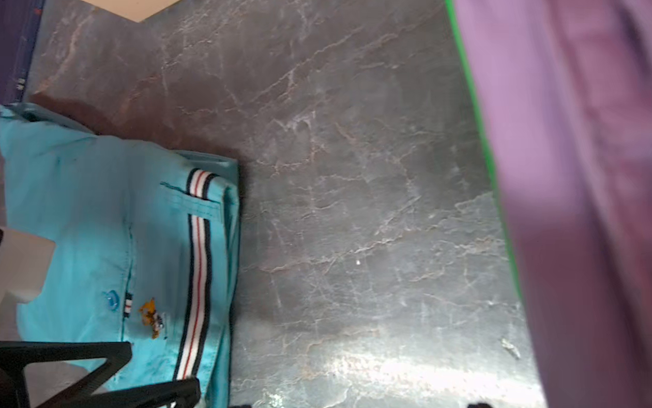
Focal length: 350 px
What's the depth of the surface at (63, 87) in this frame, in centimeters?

41.8 centimeters

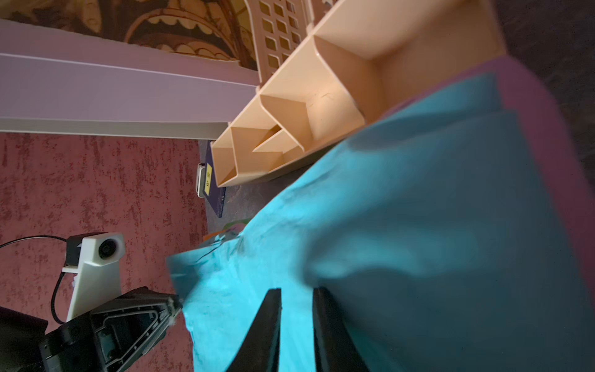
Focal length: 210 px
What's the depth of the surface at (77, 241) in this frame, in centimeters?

23.2 centimeters

